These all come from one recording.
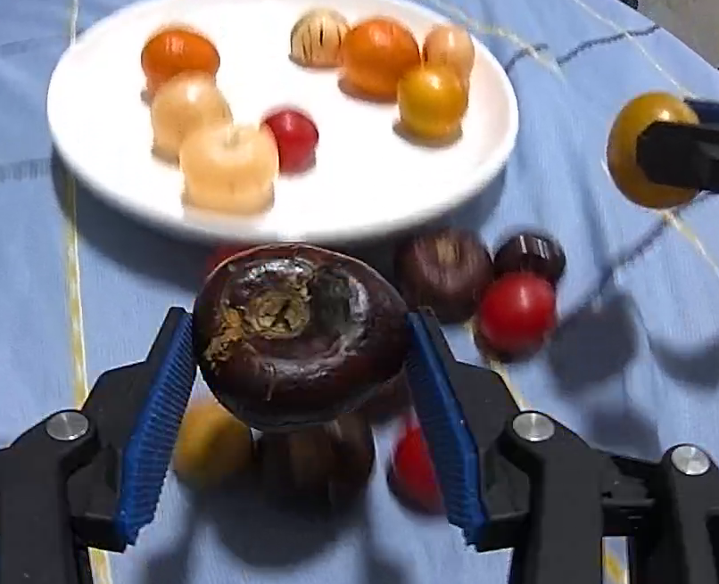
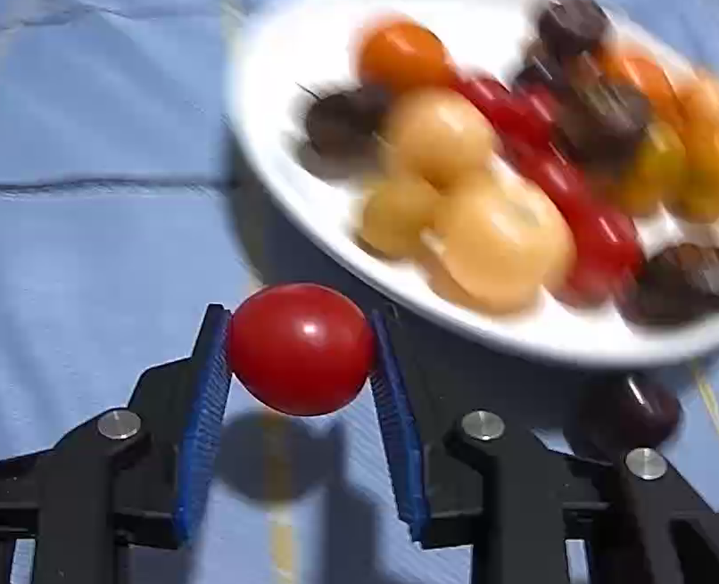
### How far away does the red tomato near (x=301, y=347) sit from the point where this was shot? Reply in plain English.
Close to 106 millimetres.

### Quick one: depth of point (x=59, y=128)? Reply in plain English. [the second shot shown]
Its depth is about 221 millimetres.

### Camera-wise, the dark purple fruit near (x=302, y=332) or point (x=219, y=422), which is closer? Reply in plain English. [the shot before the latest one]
The dark purple fruit near (x=302, y=332) is nearer.

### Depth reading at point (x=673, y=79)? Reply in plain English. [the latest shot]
That's 254 millimetres.

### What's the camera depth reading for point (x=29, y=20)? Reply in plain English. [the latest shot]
Maybe 282 millimetres.

